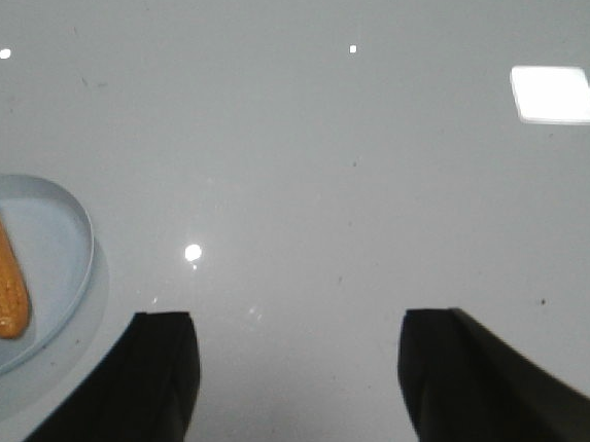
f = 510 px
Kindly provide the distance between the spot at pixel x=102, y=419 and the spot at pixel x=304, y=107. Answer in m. 0.452 m
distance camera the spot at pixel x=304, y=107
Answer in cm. 50.4 cm
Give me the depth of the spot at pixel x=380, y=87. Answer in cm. 51.7 cm
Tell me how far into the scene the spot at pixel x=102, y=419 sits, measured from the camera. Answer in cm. 7.7 cm
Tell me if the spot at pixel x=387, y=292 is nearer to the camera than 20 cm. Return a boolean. false
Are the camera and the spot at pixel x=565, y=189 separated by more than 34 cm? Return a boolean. true
